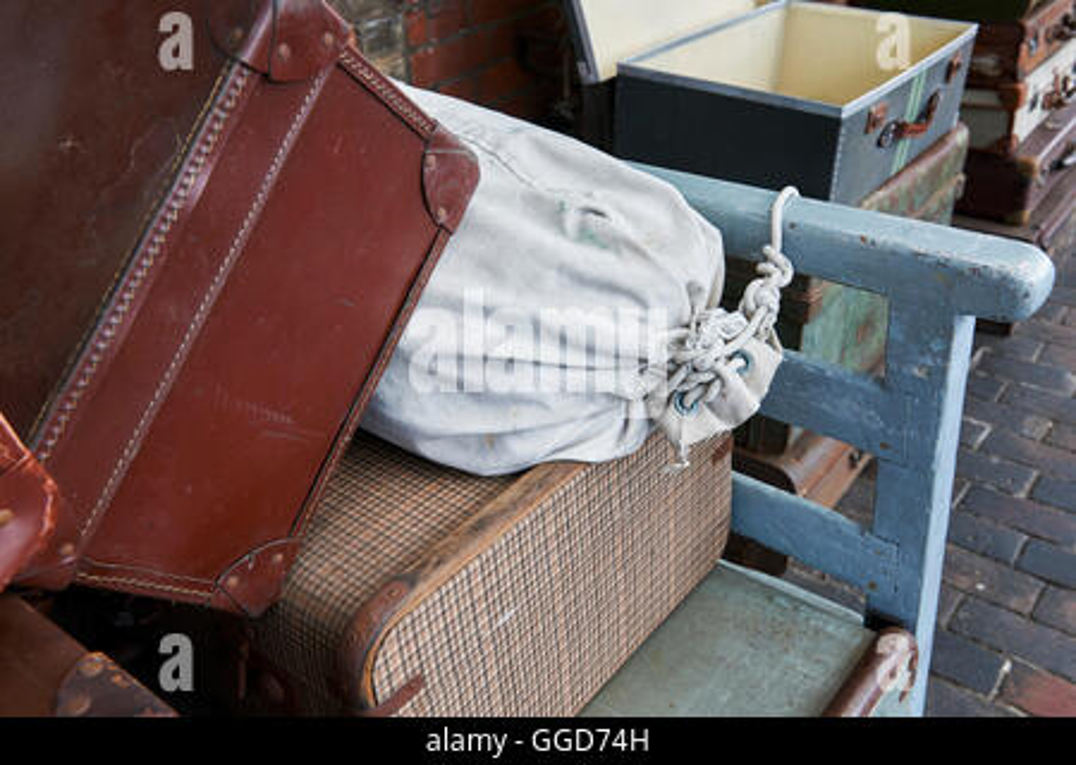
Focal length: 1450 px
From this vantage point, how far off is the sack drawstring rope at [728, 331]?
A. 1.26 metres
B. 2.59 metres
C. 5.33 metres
A
